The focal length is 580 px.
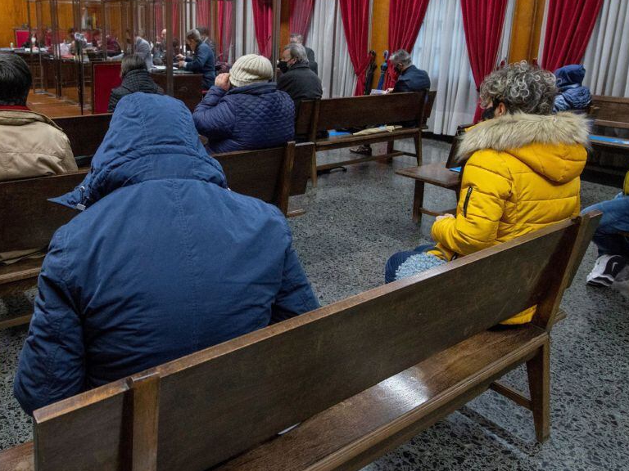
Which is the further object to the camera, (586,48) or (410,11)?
(410,11)

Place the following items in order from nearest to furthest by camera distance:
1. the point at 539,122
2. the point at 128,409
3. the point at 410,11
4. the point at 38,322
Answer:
the point at 128,409
the point at 38,322
the point at 539,122
the point at 410,11

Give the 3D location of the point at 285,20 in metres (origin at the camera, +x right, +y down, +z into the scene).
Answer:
(-0.52, -3.84, 10.23)

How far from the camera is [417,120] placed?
214 inches

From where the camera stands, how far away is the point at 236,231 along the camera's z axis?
1.02m

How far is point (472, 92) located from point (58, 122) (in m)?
5.16

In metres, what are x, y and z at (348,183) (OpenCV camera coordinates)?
(0.29, -0.45, 4.96)

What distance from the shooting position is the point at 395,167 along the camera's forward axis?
562 centimetres

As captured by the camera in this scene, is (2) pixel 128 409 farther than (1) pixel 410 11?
No

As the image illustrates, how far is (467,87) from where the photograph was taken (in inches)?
278

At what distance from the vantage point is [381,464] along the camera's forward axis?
1.76m

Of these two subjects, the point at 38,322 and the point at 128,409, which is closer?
the point at 128,409

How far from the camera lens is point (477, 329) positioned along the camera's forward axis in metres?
1.55

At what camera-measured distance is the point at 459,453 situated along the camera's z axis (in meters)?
1.82

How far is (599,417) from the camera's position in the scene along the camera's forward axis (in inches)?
79.8

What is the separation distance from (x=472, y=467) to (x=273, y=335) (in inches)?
44.1

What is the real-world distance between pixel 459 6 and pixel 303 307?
6748mm

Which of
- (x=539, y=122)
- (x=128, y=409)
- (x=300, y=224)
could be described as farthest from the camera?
(x=300, y=224)

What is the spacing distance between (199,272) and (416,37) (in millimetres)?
7249

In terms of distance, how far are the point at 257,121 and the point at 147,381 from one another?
2653 mm

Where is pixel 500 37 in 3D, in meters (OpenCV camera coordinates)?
(2.11, -2.26, 6.53)

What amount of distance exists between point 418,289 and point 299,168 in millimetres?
1759

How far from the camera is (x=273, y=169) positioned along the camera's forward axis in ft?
9.10
